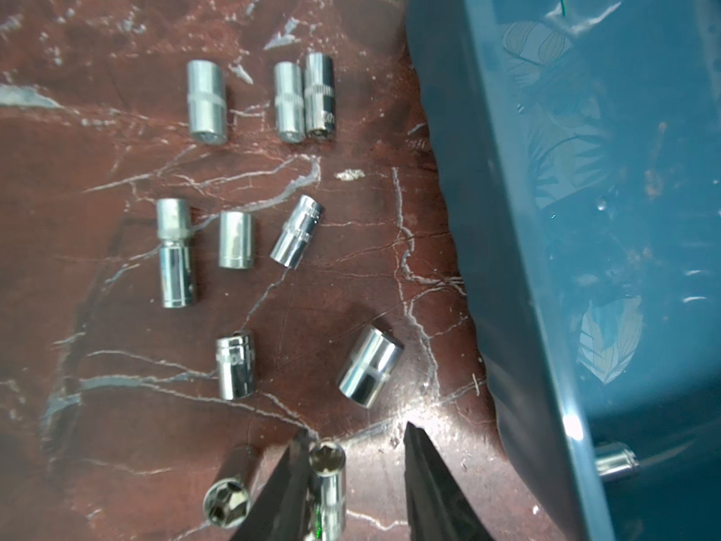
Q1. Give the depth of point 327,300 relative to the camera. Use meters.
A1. about 0.124 m

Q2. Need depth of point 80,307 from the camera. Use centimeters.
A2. about 11.4 cm

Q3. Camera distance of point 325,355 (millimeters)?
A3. about 124 mm

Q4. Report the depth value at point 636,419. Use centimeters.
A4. about 13.7 cm

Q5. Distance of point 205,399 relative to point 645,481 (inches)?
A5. about 7.4 in

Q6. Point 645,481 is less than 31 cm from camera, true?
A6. yes

